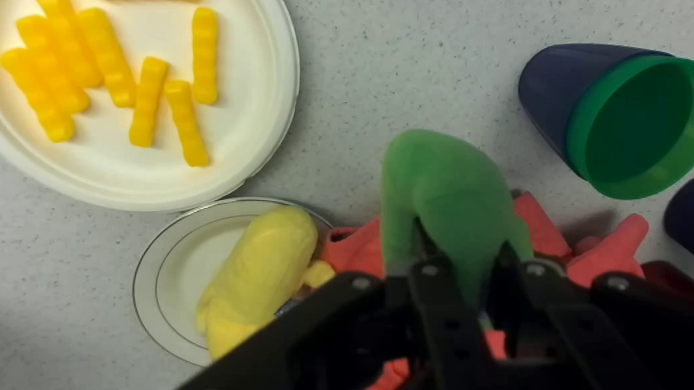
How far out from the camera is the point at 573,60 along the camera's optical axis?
0.27 m

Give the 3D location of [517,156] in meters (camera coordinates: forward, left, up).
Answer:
(0.355, -0.125, 0.028)

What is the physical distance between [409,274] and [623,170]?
21.4 centimetres

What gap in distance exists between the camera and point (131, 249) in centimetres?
33.9

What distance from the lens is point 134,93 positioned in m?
0.28

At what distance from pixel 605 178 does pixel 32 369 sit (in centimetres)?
41.8

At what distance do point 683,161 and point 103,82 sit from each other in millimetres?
325

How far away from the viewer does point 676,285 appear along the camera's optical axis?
0.41 m

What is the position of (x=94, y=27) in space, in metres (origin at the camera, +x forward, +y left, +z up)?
(0.259, 0.132, 0.088)

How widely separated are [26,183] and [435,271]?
283 millimetres

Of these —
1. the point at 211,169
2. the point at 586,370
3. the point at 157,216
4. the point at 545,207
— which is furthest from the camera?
the point at 545,207

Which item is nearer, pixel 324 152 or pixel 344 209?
pixel 324 152

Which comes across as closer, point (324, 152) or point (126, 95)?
point (126, 95)

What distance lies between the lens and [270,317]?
0.31 meters

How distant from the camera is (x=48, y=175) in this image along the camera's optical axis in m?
0.29

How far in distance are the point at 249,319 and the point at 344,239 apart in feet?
0.27

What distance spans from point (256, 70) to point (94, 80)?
87 mm

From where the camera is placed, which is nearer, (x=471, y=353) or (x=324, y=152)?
(x=471, y=353)

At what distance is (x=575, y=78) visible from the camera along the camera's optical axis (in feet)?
0.85

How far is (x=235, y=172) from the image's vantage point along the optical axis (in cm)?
30.5

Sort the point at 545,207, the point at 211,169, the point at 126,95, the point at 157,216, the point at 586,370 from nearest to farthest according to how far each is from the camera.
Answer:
the point at 586,370
the point at 126,95
the point at 211,169
the point at 157,216
the point at 545,207

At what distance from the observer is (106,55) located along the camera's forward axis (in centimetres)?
26.5

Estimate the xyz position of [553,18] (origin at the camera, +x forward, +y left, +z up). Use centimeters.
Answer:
(30.9, -13.2, 11.3)
